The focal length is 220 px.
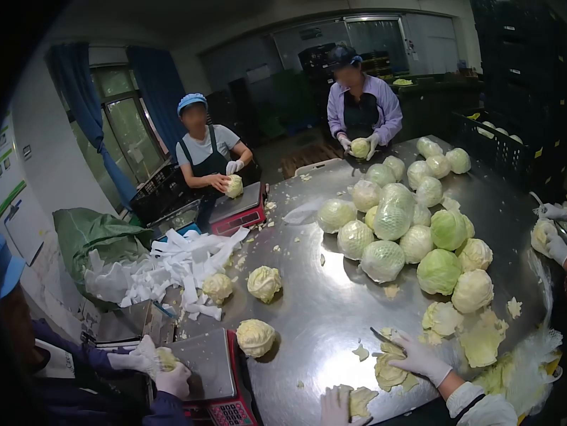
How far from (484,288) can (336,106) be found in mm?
1365

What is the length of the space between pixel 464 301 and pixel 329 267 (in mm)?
479

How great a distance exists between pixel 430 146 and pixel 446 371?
1.157 metres

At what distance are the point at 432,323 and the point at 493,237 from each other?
47.8 cm

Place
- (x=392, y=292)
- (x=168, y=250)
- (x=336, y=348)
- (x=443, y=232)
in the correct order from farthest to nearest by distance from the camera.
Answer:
(x=168, y=250), (x=392, y=292), (x=336, y=348), (x=443, y=232)

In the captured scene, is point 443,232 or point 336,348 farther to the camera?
point 336,348

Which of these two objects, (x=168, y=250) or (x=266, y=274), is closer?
(x=266, y=274)

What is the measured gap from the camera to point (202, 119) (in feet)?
4.294

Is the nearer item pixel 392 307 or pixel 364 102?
pixel 392 307

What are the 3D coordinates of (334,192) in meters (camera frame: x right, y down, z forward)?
(0.265, -0.108, 1.115)

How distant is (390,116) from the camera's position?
1.214m

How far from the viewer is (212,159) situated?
4.711 feet

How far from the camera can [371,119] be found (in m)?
1.248

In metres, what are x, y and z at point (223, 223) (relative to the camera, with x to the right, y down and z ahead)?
(-0.330, 0.055, 1.152)

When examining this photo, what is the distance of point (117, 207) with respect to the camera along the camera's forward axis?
9.023 ft

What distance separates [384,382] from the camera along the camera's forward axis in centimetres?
38.7

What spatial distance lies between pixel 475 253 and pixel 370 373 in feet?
1.504

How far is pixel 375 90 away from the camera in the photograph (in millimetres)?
1168

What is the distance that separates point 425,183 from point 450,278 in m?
0.479

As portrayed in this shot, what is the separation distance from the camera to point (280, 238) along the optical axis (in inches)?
39.02

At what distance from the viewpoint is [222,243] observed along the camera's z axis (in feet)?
3.437

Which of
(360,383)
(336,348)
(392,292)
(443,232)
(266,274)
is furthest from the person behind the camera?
(266,274)

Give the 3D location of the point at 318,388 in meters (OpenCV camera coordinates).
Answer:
(0.069, 0.491, 0.463)
